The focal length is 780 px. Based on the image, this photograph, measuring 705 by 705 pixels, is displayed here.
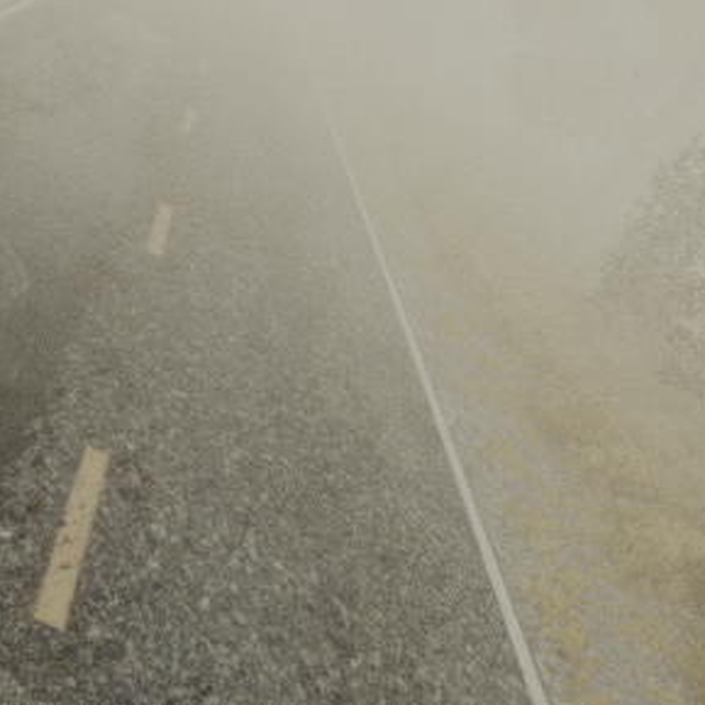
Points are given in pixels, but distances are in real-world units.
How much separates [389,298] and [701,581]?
503 centimetres

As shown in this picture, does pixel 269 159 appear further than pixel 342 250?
Yes

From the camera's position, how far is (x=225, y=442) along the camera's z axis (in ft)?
19.9

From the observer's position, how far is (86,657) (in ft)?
12.4

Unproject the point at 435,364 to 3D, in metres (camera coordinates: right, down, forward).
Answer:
(0.97, 0.17, 10.76)

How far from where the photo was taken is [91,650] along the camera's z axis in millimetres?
3837

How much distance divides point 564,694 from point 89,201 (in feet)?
21.3

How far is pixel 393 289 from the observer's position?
12.0 meters

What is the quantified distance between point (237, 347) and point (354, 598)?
9.37 ft

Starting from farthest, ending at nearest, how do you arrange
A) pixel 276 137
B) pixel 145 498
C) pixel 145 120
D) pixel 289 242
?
1. pixel 276 137
2. pixel 145 120
3. pixel 289 242
4. pixel 145 498

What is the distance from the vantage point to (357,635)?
5235mm

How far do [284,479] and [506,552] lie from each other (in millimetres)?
2648

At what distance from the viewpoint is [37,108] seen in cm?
978

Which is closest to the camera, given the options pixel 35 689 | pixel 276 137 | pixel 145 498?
pixel 35 689

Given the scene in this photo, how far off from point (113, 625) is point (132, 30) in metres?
15.6

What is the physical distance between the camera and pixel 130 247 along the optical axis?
25.9 ft

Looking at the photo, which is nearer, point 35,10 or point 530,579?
point 530,579

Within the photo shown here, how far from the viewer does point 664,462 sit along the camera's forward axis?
39.0 ft

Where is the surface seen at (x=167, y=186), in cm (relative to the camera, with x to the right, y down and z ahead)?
(-246, -216, 991)

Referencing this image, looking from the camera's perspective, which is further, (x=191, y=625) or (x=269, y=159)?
(x=269, y=159)

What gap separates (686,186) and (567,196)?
14.4 metres

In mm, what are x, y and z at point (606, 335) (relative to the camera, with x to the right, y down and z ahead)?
(4517, -306, 15992)
